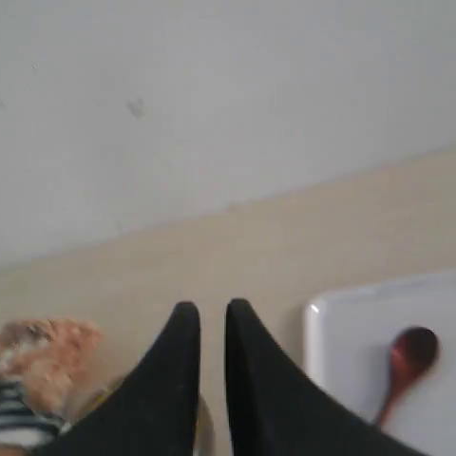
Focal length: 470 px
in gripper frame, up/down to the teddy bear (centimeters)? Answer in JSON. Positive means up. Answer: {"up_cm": -27.5}
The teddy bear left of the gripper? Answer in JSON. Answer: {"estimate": true}
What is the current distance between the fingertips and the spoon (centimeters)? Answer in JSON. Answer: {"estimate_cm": 38.6}
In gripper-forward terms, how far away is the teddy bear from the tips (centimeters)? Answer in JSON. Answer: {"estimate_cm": 25.8}
